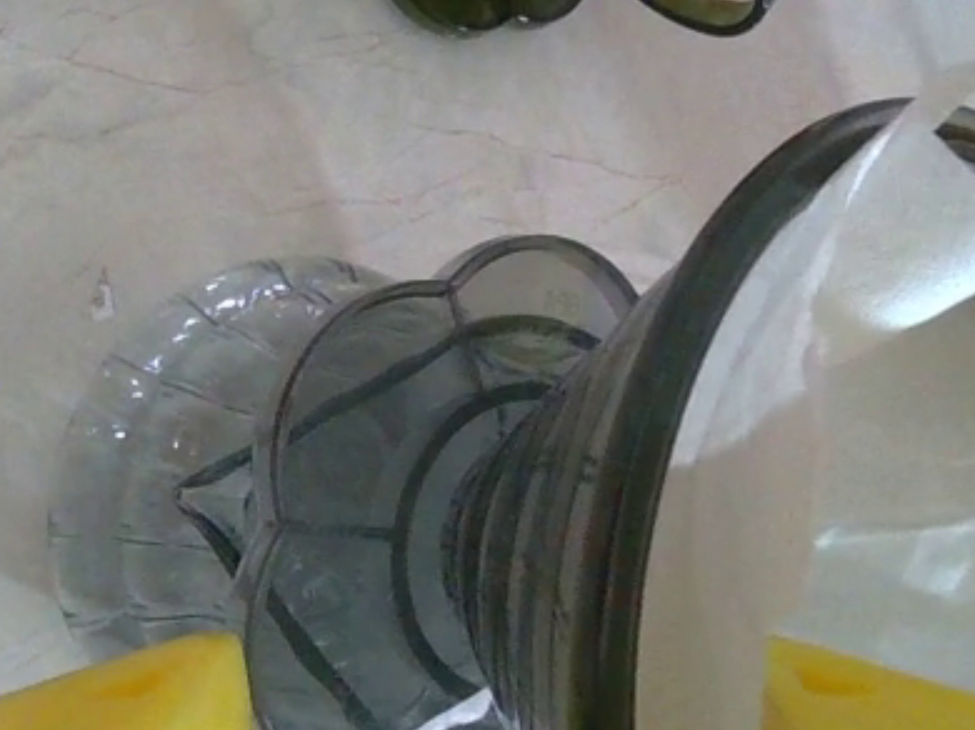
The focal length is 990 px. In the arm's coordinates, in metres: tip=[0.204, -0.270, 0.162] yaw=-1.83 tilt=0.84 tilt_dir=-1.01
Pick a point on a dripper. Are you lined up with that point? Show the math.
Dripper: at (433, 538)
Spot straight below the gripper: (476, 684)
Gap right in the picture ≈ 0.027 m (as if seen from straight overhead; perspective puts the point's pixel left of the landing spot)
Gap up in the picture ≈ 0.008 m
Picture right, in the arm's axes = (cos(yaw), sin(yaw)) = (cos(-1.83), sin(-1.83)) = (-0.256, -0.967)
Picture up, in the arm's axes = (-sin(yaw), cos(yaw)) = (0.967, -0.256)
Move = gap right × picture right + gap up × picture up = 0.027 × (-0.256, -0.967) + 0.008 × (0.967, -0.256) = (0.001, -0.028) m
Target = tip + move = (0.204, -0.270) + (0.001, -0.028) = (0.205, -0.298) m
Length of the move = √(0.001² + (-0.028)²) = 0.028 m
Lined up (within 0.02 m)? 0.028 ≥ 0.02, so no
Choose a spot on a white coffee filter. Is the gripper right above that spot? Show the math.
White coffee filter: at (886, 246)
Spot straight below the gripper: (476, 684)
Gap right in the picture ≈ 0.017 m
Gap up in the picture ≈ 0.039 m
Picture right, in the arm's axes = (cos(yaw), sin(yaw)) = (cos(-1.83), sin(-1.83)) = (-0.256, -0.967)
Picture up, in the arm's axes = (-sin(yaw), cos(yaw)) = (0.967, -0.256)
Move = gap right × picture right + gap up × picture up = 0.017 × (-0.256, -0.967) + 0.039 × (0.967, -0.256) = (0.033, -0.026) m
Target = tip + move = (0.204, -0.270) + (0.033, -0.026) = (0.237, -0.296) m
Length of the move = √(0.033² + (-0.026)²) = 0.042 m
Lined up (within 0.02 m)? 0.042 ≥ 0.02, so no
